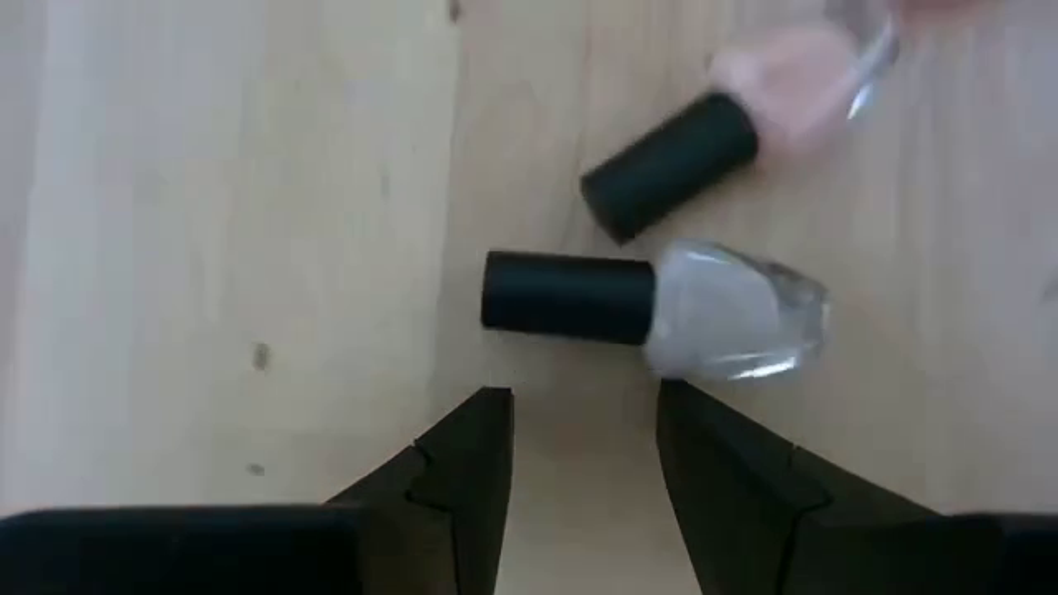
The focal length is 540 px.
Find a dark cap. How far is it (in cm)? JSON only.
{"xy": [582, 298], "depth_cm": 9.4}
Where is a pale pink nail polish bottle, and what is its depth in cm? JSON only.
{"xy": [791, 76], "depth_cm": 9.5}
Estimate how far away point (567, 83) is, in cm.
11.2
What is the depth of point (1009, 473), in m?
0.10
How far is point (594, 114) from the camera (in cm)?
11.1
